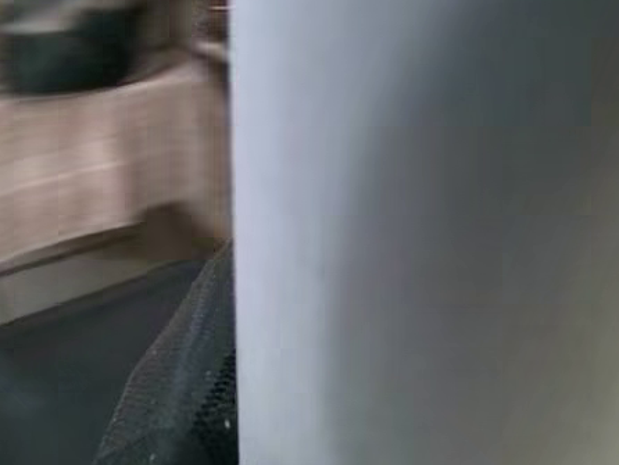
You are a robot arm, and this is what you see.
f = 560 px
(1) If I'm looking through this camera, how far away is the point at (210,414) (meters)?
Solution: 0.069 meters.
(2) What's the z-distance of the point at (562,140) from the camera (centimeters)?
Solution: 5.1 centimeters.
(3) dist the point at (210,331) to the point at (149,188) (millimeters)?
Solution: 799 millimeters.
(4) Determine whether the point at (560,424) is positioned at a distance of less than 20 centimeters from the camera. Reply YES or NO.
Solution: YES.
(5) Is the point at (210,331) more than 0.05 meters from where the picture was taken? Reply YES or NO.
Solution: YES.
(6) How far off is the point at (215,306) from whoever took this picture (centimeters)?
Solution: 7.5 centimeters.
